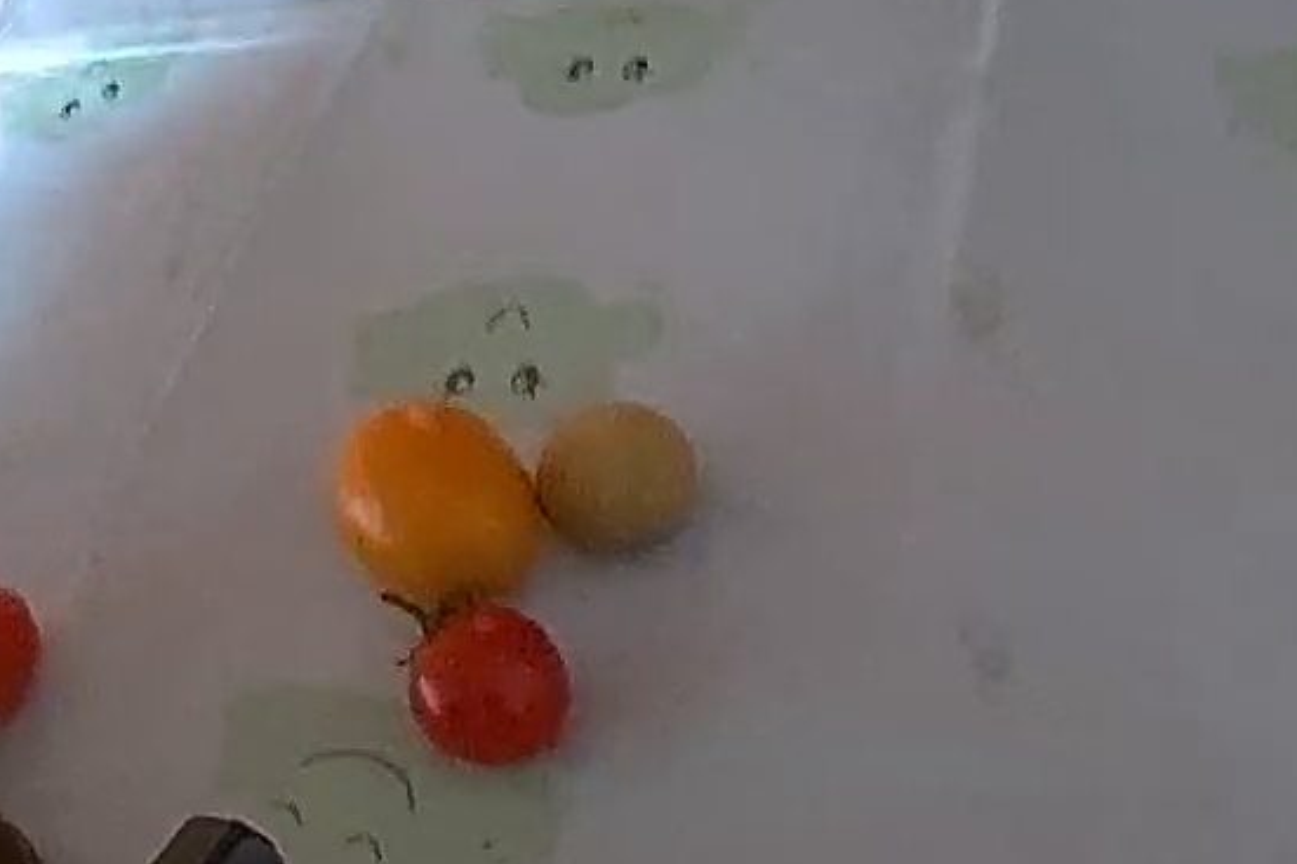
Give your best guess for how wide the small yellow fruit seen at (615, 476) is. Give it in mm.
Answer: 28 mm
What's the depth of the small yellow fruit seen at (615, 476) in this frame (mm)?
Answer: 238 mm
